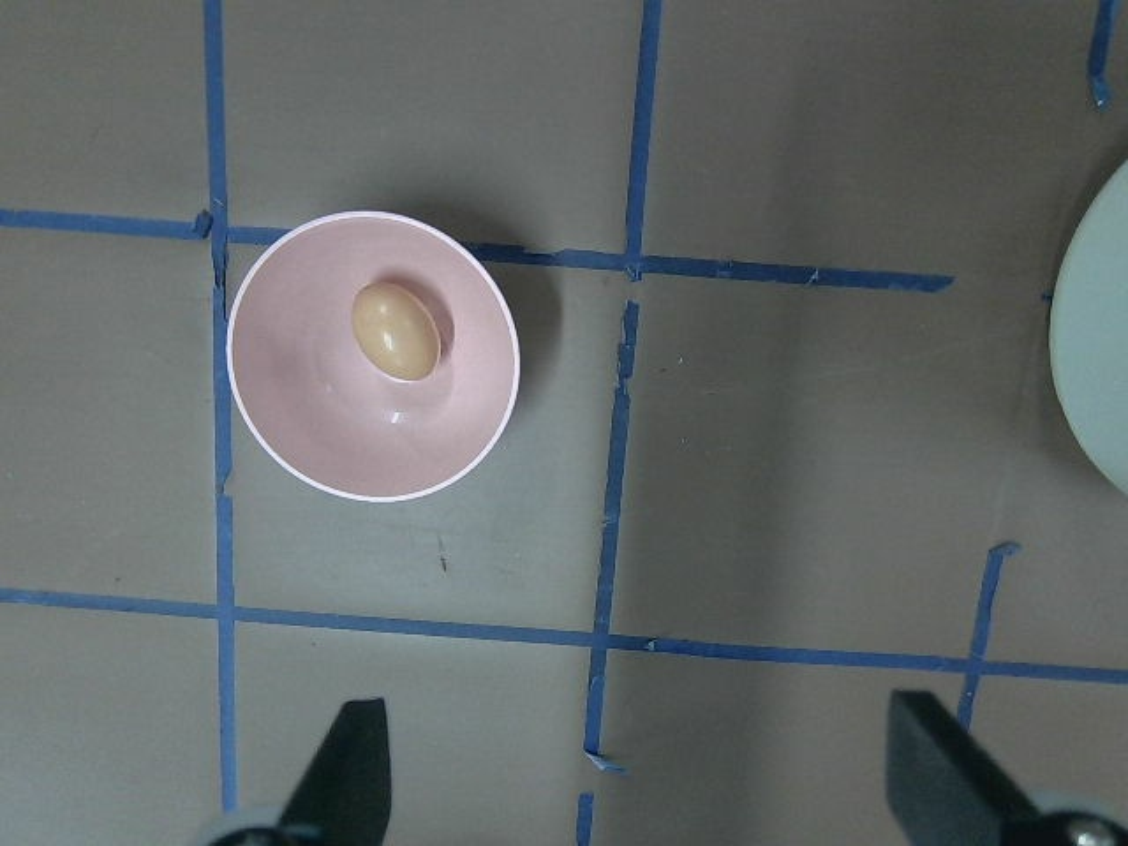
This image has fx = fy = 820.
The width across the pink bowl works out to 150 mm.
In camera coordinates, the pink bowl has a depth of 475 mm.
